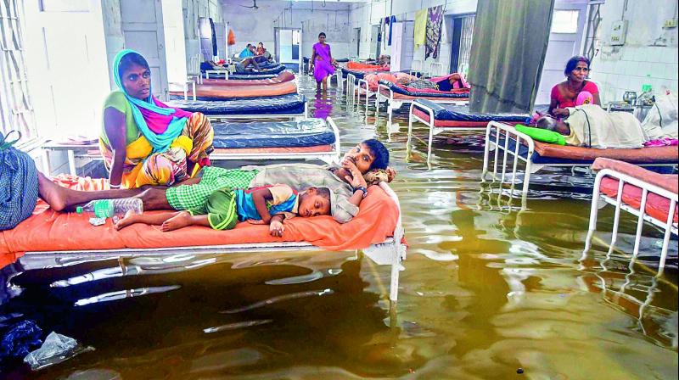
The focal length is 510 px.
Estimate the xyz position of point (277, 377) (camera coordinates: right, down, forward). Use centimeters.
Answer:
(-28, 86, 232)

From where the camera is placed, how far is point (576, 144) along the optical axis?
4.95 meters

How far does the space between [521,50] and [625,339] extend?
3.26m

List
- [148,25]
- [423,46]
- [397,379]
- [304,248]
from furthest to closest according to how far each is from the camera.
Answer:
[423,46], [148,25], [304,248], [397,379]

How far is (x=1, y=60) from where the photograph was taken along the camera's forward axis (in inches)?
154

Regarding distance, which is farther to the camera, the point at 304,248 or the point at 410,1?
the point at 410,1

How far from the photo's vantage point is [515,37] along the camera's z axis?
5.08m

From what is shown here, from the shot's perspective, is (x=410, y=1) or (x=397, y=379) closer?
(x=397, y=379)

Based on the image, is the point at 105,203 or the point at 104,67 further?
the point at 104,67

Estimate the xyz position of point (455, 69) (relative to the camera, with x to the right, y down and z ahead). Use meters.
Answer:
(2.65, -2.74, 11.64)

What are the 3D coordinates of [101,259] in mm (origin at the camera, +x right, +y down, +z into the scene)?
(-1627, 473, 3480)

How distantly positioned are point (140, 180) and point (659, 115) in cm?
473

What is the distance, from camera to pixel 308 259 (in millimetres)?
3562

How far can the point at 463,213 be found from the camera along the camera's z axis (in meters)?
4.54

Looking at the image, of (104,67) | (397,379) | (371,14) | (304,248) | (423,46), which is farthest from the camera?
(371,14)

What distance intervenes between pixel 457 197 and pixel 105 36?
394cm

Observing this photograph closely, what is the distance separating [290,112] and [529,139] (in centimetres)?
347

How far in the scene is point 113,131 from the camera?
330 centimetres

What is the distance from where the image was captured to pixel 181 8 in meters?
9.55

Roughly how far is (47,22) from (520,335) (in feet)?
15.7

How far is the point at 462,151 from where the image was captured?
7.17 meters

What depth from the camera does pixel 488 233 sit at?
408 centimetres

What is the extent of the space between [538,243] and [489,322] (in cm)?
135
